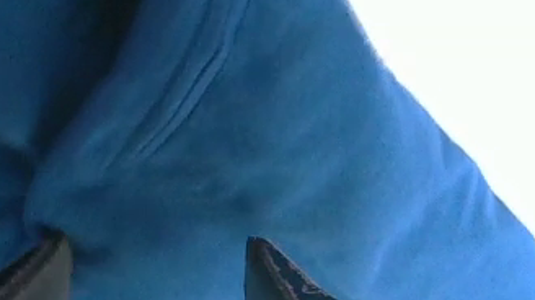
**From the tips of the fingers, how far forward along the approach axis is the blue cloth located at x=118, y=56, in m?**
0.009

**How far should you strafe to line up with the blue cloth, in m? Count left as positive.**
+0.005

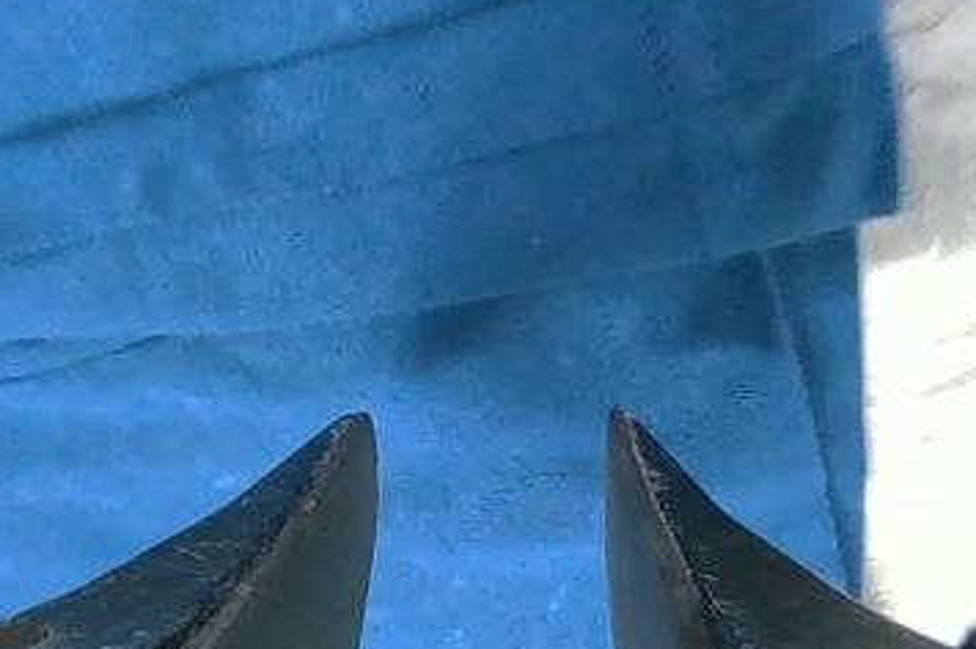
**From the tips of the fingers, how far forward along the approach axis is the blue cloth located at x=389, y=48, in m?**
0.035

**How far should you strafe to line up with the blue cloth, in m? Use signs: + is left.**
+0.013

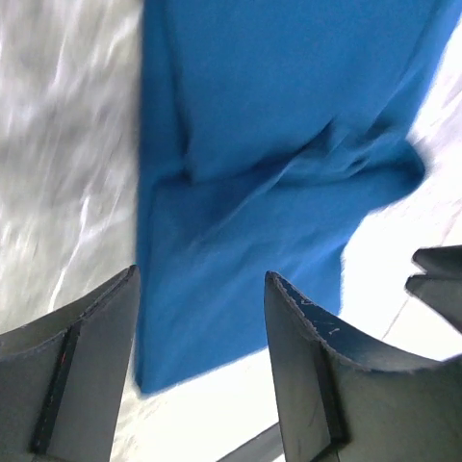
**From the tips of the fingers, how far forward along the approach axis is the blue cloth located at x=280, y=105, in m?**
0.092

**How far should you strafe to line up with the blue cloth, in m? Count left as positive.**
-0.038

